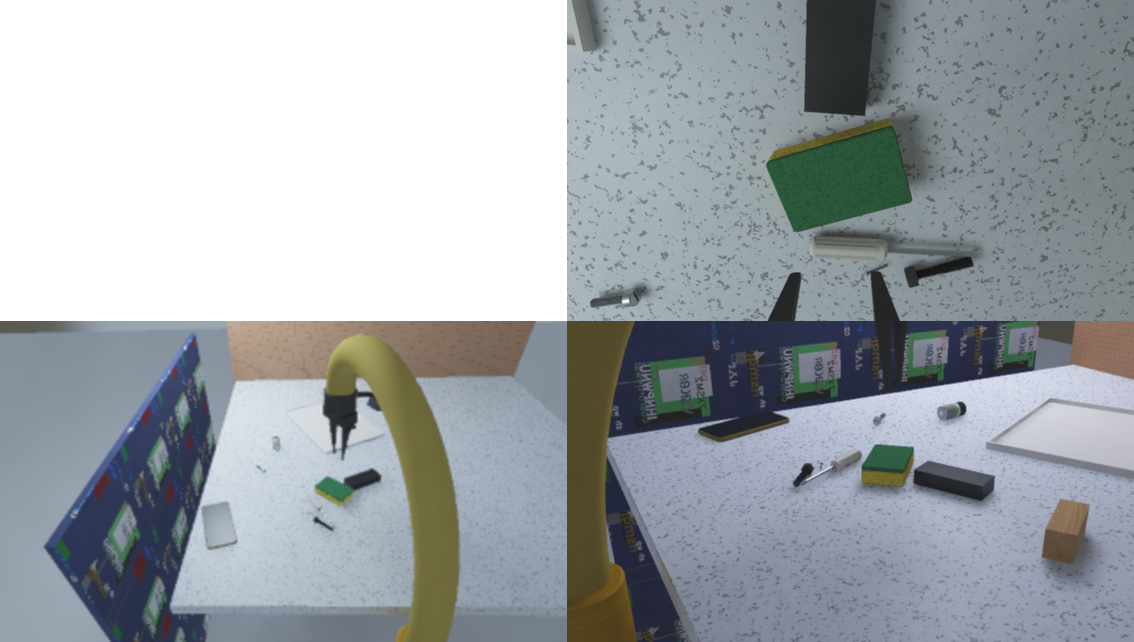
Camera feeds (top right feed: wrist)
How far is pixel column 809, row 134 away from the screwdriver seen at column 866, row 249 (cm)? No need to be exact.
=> 10 cm.
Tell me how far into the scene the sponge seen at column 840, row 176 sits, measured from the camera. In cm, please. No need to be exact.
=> 23 cm.
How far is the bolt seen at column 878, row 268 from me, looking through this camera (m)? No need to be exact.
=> 0.28 m.
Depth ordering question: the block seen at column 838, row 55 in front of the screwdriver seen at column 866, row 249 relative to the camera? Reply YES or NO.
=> YES.
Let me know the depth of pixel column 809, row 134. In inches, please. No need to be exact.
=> 9 in.
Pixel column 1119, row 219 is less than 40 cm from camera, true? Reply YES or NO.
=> YES.
